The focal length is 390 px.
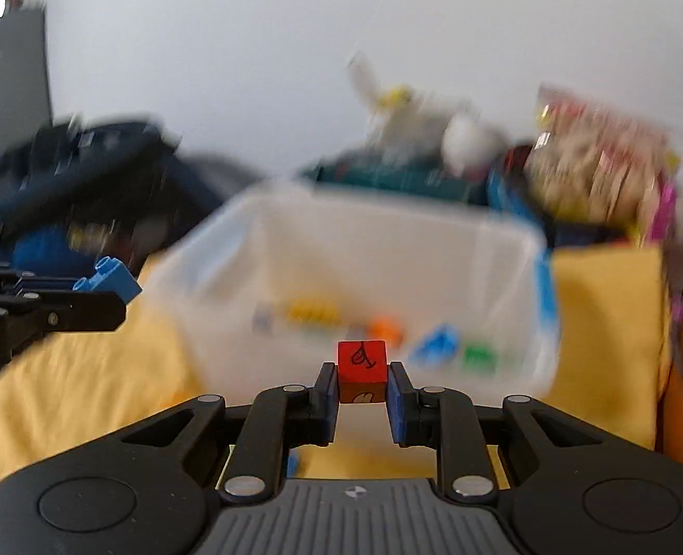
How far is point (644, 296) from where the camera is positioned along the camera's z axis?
307 mm

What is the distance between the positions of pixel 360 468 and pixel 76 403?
0.28 meters

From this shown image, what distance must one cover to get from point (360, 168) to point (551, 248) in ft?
1.05

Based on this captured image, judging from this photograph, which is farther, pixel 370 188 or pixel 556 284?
pixel 370 188

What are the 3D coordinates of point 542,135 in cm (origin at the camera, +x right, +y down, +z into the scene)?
(30.6, -22.0, 51.0)

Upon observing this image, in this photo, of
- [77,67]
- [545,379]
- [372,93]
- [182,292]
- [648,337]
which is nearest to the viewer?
[545,379]

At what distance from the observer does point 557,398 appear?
30.2 centimetres

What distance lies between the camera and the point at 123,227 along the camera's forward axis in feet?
3.10

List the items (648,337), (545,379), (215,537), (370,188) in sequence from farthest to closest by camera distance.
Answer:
1. (370,188)
2. (648,337)
3. (545,379)
4. (215,537)

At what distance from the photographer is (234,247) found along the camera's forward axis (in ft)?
1.11

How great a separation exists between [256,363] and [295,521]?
0.21m

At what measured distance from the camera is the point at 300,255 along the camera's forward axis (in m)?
0.38

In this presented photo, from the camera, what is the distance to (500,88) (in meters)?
0.57

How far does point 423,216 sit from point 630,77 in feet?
1.58

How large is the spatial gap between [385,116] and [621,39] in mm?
418

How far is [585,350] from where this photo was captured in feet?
1.04

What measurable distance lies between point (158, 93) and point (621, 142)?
126.1 cm

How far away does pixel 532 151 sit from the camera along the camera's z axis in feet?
1.63

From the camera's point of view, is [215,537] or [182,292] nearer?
[215,537]

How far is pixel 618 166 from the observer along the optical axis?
0.38m

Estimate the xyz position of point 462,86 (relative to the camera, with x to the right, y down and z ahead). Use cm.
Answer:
(21.1, -34.2, 60.9)

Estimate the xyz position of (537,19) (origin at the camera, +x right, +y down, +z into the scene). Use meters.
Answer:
(0.312, -0.425, 0.468)
